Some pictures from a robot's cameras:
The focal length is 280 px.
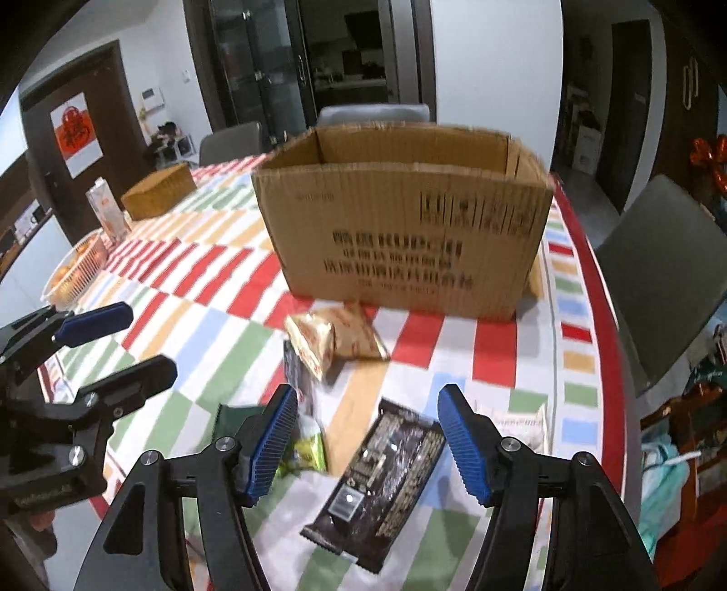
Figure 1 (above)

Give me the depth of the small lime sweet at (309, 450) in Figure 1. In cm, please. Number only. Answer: 19.0
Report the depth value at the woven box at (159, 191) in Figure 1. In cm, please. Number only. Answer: 53.9
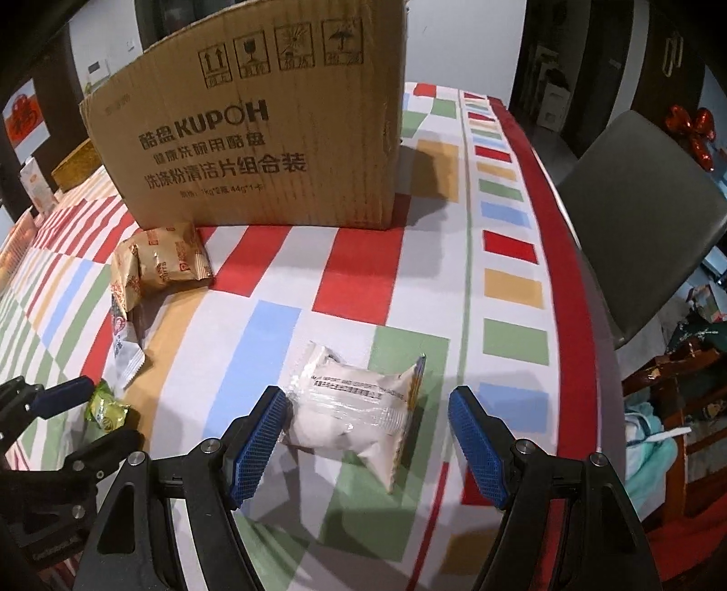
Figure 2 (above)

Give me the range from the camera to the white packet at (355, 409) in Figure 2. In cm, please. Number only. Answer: 9.6
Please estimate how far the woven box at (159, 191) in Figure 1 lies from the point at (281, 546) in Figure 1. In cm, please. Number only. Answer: 79.6
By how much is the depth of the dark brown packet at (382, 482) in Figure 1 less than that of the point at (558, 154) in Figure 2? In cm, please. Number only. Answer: 167.7
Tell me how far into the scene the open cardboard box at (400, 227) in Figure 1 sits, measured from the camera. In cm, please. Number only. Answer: 20.1
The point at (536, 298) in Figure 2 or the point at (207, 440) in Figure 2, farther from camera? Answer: point at (536, 298) in Figure 2
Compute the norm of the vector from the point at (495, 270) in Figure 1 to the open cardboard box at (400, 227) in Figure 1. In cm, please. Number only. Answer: 8.2
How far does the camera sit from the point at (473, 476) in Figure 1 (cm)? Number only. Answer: 7.1
